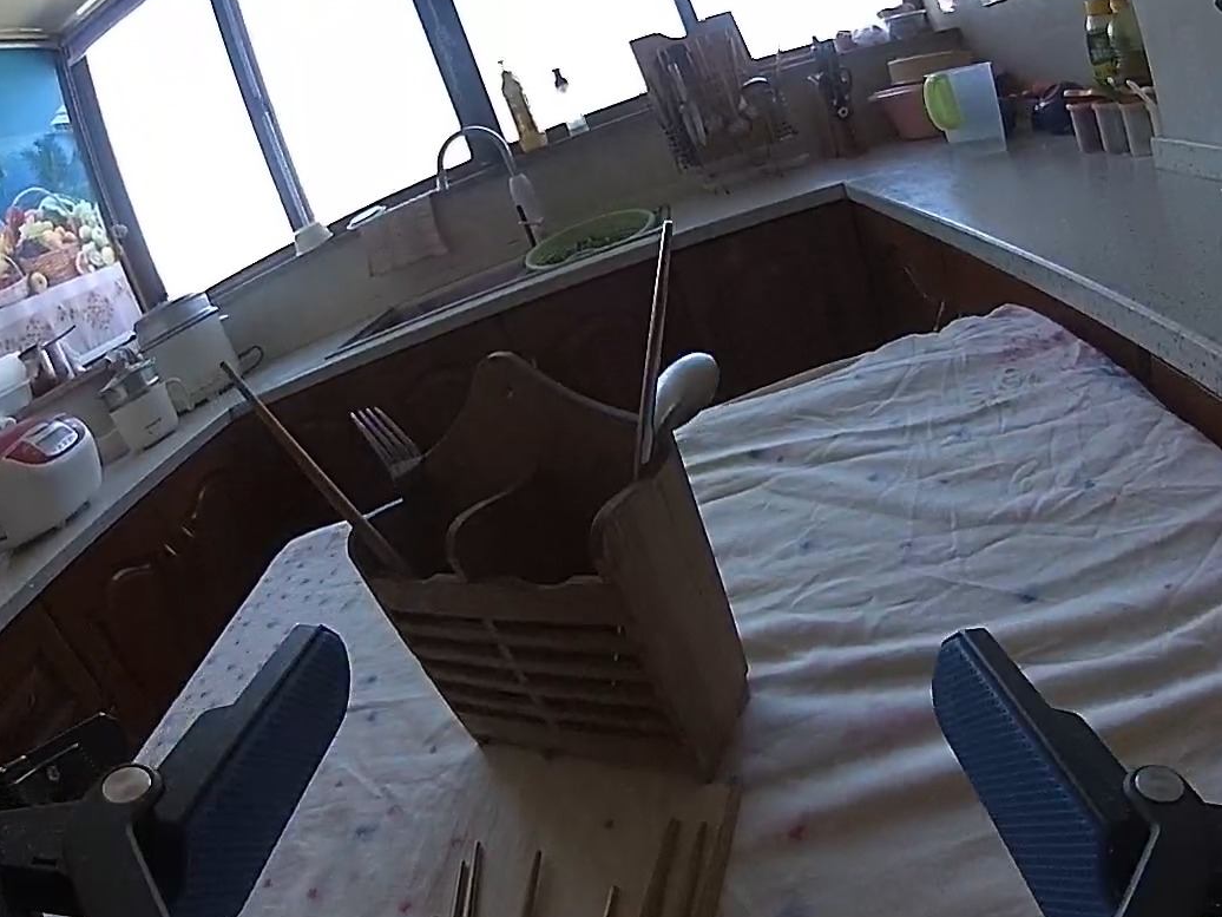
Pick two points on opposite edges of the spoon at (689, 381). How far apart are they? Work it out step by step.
Real span ≈ 3.2 cm
Edge pixels: (652, 415), (715, 360)
Span in pixels = √((715 - 652)² + (415 - 360)²) = 84 px
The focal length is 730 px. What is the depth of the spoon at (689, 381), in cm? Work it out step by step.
Depth = focal length · real span / span in pixels = 730 · 3.2 / 84 = 27.8 cm
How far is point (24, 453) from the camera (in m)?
0.96
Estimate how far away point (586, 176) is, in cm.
176.1
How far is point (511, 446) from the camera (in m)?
0.32
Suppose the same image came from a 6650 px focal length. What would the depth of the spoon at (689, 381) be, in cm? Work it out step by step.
Depth = focal length · real span / span in pixels = 6650 · 3.2 / 84 = 253.3 cm
